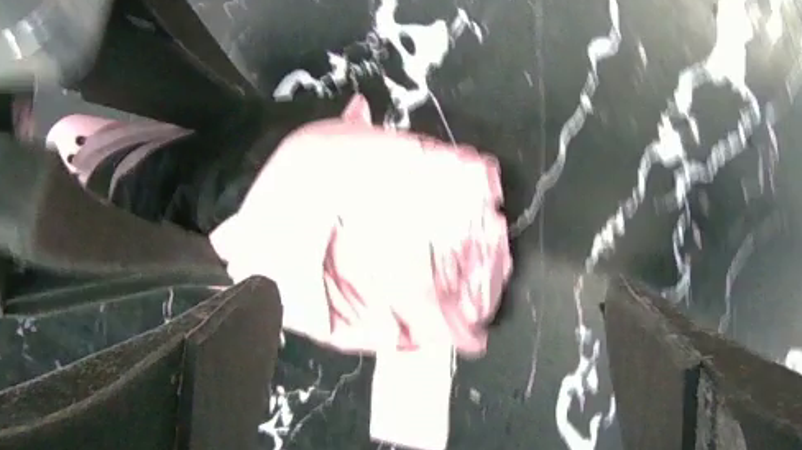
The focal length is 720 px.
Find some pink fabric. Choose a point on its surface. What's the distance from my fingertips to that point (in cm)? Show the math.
Where the fingertips would meet: at (438, 292), depth ≈ 14.9 cm
Pink fabric: at (370, 225), depth ≈ 19.9 cm
Forward = object depth − fingertip depth = 19.9 − 14.9 = 5.0 cm
Right of the fingertips ≈ -2.2 cm
Down from the fingertips ≈ -1.3 cm
Distance = √(forward² + right² + down²) = √(5.0² + (-2.2)² + (-1.3)²) = 5.6 cm
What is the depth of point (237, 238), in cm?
20.1
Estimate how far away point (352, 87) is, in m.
0.25
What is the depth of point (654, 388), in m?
0.11
